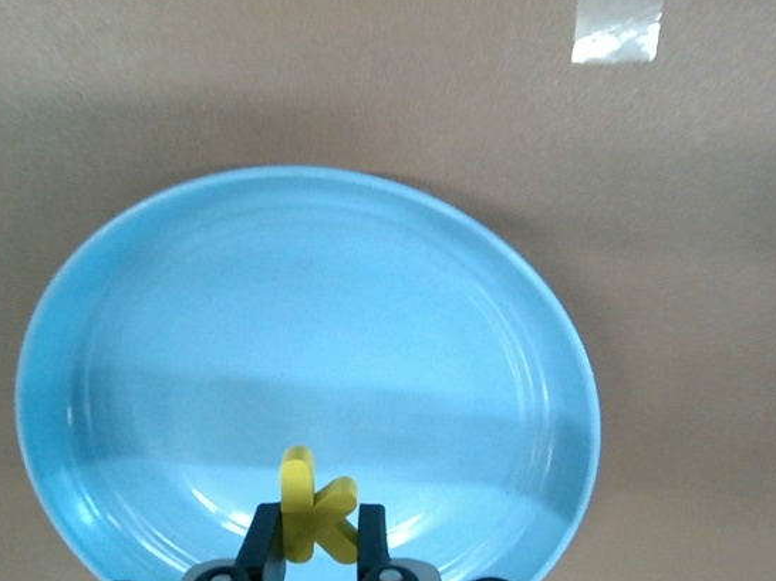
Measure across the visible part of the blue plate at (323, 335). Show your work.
Actual span ≈ 18.4 cm
Edges: (19, 385), (592, 374)
Apparent span = √((592 − 19)² + (385 − 374)²) = 573 px
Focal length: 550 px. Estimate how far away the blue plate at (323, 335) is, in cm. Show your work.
Distance from the camera = focal length × actual span / apparent span = 550 × 18.4 / 573 = 17.7 cm
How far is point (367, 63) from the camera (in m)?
0.162
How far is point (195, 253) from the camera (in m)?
0.176
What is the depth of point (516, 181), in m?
0.173
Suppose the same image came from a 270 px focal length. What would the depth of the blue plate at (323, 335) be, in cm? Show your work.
Distance from the camera = focal length × actual span / apparent span = 270 × 18.4 / 573 = 8.7 cm
